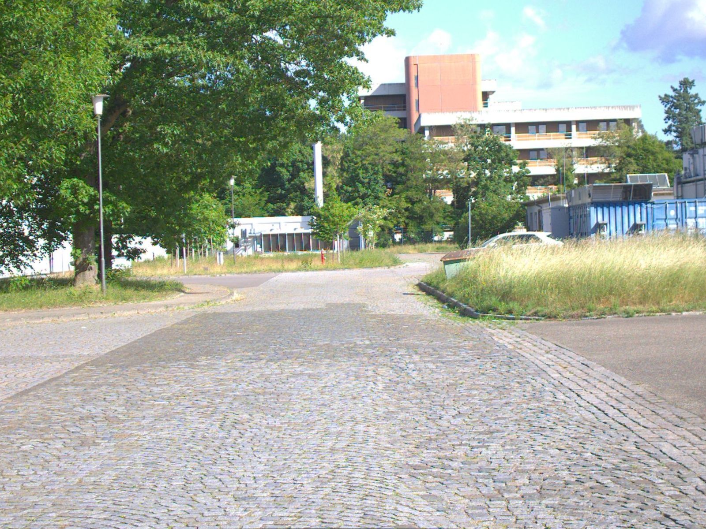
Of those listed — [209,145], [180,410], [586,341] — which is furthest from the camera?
[209,145]

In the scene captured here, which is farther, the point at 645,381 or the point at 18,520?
the point at 645,381

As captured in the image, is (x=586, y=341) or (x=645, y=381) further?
(x=586, y=341)

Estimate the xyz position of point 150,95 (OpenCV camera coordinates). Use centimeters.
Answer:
(-571, -473, 4252)

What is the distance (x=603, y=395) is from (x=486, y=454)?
406 cm

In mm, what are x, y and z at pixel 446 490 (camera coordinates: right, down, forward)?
(571, 1370, 9235)

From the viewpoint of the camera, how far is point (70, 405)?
46.8 feet

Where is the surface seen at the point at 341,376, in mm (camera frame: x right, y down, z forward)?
(-127, 1233, 16727)

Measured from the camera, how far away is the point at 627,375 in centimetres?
1652

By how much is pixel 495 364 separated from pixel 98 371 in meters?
4.84

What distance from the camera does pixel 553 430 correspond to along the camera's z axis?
12084 mm

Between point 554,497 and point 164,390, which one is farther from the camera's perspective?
point 164,390

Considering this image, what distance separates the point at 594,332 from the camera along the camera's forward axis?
2378 cm

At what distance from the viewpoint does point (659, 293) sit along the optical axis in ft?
90.1

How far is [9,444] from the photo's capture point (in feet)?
37.7

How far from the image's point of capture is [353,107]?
43610mm

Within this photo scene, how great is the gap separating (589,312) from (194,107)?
89.6ft

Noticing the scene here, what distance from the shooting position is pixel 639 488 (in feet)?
30.3

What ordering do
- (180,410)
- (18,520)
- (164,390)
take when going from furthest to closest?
(164,390) → (180,410) → (18,520)

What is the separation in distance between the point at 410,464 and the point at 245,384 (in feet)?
19.0

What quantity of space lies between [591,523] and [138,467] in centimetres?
343

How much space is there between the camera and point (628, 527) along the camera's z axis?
804 centimetres

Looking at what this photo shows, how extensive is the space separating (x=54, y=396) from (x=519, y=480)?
7110mm
